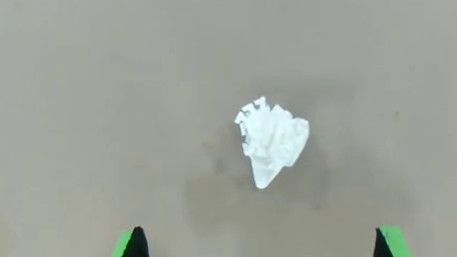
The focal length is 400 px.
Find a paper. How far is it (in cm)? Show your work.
Location: (275, 135)
Edge pixels: (261, 98), (286, 166)
Apparent size = √((286 − 261)² + (166 − 98)²) = 72 px
Real size ≈ 5.0 cm
Depth = focal length × real size ÷ apparent size = 400 × 5.0 ÷ 72 = 27.8 cm
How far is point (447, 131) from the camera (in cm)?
30.4
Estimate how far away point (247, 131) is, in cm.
27.2
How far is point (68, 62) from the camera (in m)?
0.32
